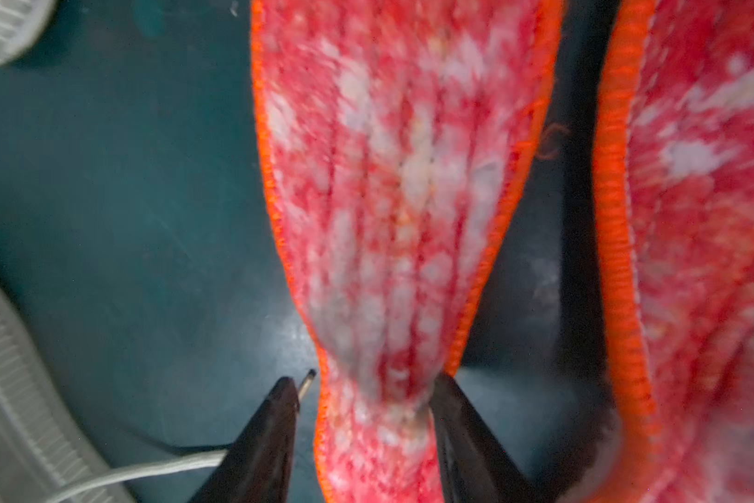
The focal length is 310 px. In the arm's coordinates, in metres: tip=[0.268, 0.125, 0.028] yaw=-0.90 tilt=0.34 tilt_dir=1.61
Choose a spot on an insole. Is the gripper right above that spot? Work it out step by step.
Insole: pixel (403, 71)
Spot straight below the gripper: (352, 400)
Error right in the picture ≈ 0.011 m
Error up in the picture ≈ 0.087 m
Picture right, in the arm's axes = (cos(yaw), sin(yaw)) = (cos(-0.90), sin(-0.90)) = (0.622, -0.783)
Picture up, in the arm's axes = (-sin(yaw), cos(yaw)) = (0.783, 0.622)
Move = error right * picture right + error up * picture up = 0.011 * (0.622, -0.783) + 0.087 * (0.783, 0.622) = (0.075, 0.046) m
Target = tip + move = (0.268, 0.125) + (0.075, 0.046) = (0.343, 0.171) m
Length of the move = sqrt(0.075^2 + 0.046^2) = 0.088 m
Lined up (within 0.02 m)? 0.088 >= 0.02, so no
